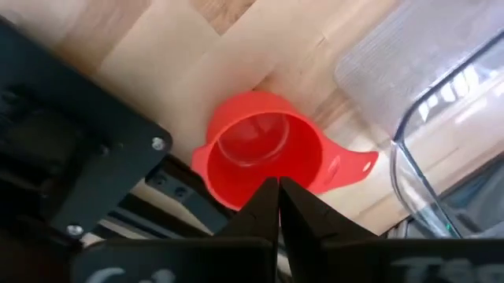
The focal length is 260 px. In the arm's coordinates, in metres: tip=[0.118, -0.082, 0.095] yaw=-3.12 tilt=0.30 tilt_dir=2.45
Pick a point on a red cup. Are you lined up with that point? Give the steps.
Red cup: at (260, 149)
Where the gripper would land: (238, 103)
Error right in the picture: about 0.018 m
Error up in the picture: about -0.046 m
Picture right, in the arm's axes = (cos(yaw), sin(yaw)) = (cos(-3.12), sin(-3.12)) = (-1.000, -0.022)
Picture up, in the arm's axes = (-sin(yaw), cos(yaw)) = (0.022, -1.000)
Move = error right * picture right + error up * picture up = 0.018 * (-1.000, -0.022) + (-0.046) * (0.022, -1.000) = (-0.019, 0.046) m
New position = tip + move = (0.118, -0.082) + (-0.019, 0.046) = (0.099, -0.036) m
Length of the move = sqrt((-0.019)^2 + 0.046^2) = 0.050 m
Lined up (within 0.02 m)? 0.050 >= 0.02, so no
